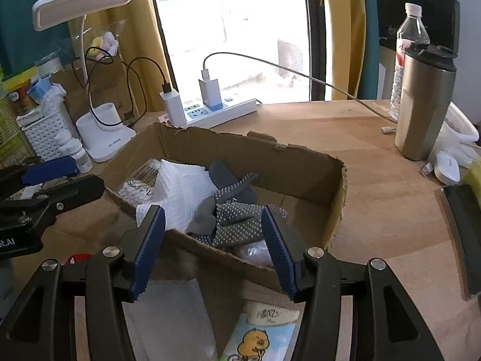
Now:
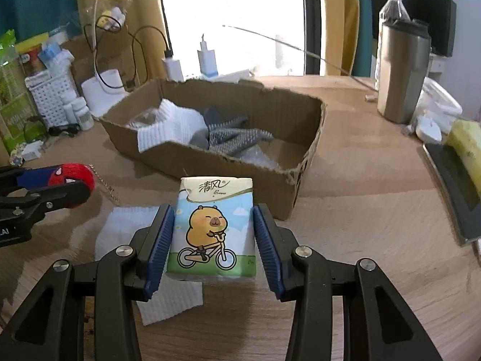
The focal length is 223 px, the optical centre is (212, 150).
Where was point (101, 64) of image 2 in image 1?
[96, 95]
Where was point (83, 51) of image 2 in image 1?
[75, 84]
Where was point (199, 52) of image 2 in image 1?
[200, 81]
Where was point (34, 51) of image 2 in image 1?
[23, 89]
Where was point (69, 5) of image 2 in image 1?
[60, 31]
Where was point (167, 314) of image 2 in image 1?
out of view
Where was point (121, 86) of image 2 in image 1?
[118, 122]
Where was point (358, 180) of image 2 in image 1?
[374, 242]
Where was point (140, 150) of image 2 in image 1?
hidden
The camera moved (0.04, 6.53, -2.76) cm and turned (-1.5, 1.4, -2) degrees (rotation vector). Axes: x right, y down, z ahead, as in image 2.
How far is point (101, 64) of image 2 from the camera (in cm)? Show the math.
In image 1: (96, 95)
Lens distortion: too large to triangulate
Estimated depth ≈ 44.9 cm
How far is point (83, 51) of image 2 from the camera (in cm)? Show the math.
In image 1: (75, 84)
Lens distortion: too large to triangulate
Estimated depth ≈ 41.6 cm
